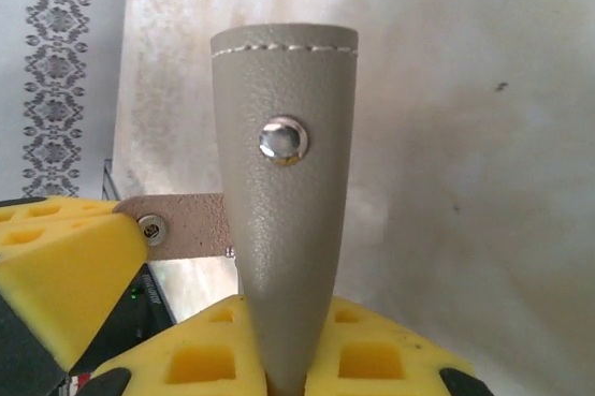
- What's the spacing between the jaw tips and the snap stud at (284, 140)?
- 5.3 cm, roughly.
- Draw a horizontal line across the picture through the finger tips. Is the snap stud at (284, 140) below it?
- No.
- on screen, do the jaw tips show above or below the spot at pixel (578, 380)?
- The jaw tips appear above the spot at pixel (578, 380) in the image.
